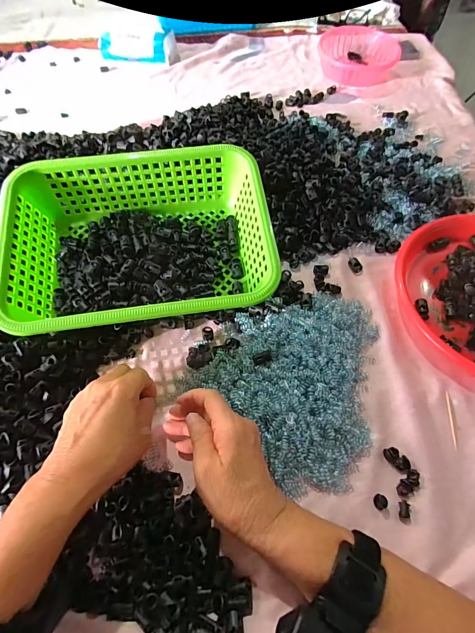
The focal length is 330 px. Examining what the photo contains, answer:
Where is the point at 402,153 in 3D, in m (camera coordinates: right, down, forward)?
(0.282, -0.279, 0.563)

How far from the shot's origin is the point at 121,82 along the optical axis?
748 mm

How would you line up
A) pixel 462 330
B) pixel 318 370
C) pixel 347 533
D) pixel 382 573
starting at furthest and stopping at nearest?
pixel 462 330 > pixel 318 370 > pixel 347 533 > pixel 382 573

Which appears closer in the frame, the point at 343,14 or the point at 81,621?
the point at 81,621

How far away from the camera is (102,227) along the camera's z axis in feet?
1.463

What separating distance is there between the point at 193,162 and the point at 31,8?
1068 millimetres

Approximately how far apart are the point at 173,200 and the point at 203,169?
0.062m

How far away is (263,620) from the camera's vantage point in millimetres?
266

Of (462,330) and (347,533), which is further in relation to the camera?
(462,330)

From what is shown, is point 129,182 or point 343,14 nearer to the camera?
point 129,182

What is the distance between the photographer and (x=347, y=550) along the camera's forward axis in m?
0.251

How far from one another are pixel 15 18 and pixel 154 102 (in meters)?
0.668

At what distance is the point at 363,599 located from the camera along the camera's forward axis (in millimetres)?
231

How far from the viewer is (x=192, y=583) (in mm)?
277

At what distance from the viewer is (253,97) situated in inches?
27.15

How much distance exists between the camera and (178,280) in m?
0.410

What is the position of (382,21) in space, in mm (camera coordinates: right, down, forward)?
(393, -802, 895)

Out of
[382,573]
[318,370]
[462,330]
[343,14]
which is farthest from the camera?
[343,14]

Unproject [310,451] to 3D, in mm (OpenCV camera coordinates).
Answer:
(73, 135, 329)

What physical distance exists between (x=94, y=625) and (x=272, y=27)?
120.6 cm

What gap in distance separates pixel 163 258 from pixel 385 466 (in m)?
0.340

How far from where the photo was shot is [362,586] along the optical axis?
23.5 cm

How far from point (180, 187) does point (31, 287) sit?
223 millimetres
